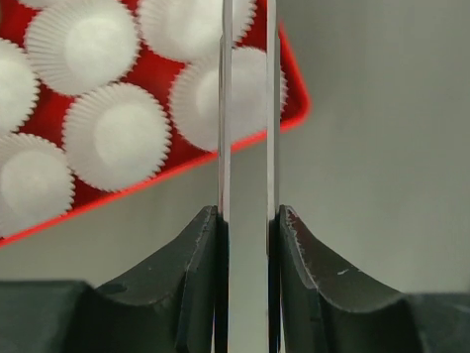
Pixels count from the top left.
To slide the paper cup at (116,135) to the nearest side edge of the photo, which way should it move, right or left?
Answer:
Left
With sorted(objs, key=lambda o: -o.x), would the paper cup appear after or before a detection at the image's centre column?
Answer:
After
